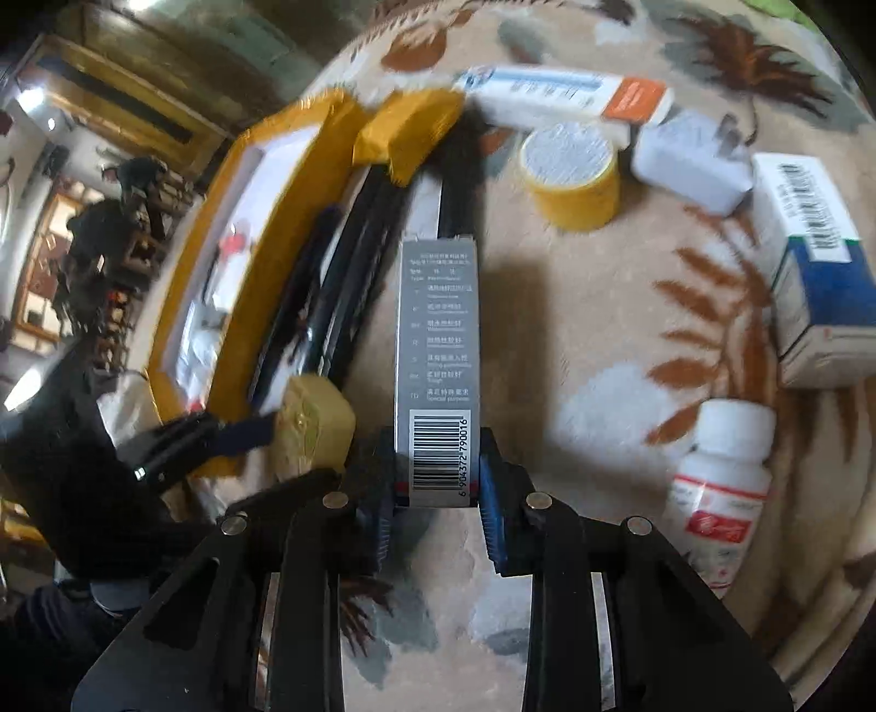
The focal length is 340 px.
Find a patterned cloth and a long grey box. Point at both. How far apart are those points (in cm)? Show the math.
Patterned cloth: pixel (609, 332), depth ≈ 11.6 cm
Long grey box: pixel (439, 327), depth ≈ 11.0 cm
Offset in the image plane ≈ 6.5 cm
Depth offset = 11.6 - 11.0 = 0.6 cm
Total distance = sqrt(offset in the image plane^2 + depth offset^2) = sqrt(6.5^2 + 0.6^2) = 6.5 cm
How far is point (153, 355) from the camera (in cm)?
30.2
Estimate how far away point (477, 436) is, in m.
0.105
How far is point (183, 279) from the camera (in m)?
0.311
